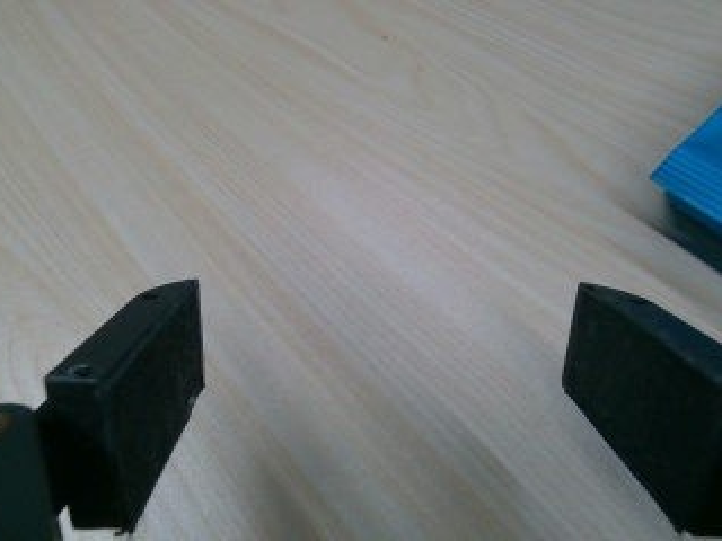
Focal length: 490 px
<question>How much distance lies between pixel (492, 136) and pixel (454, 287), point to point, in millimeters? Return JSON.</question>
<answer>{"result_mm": 73}</answer>
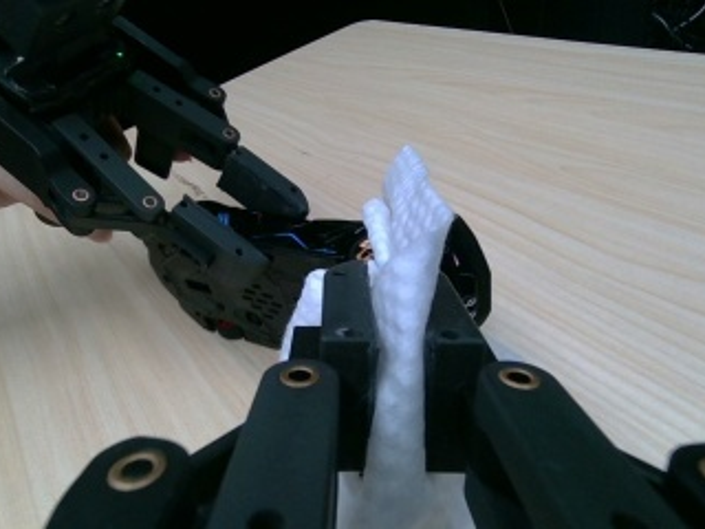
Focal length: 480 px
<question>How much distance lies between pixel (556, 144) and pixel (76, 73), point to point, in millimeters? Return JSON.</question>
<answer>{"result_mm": 269}</answer>
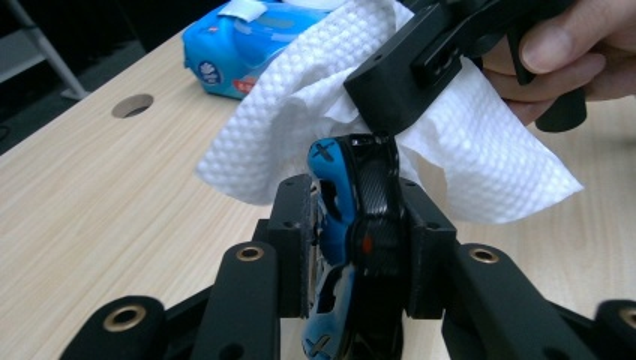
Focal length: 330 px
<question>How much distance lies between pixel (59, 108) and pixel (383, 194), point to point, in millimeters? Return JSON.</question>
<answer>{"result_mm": 2046}</answer>
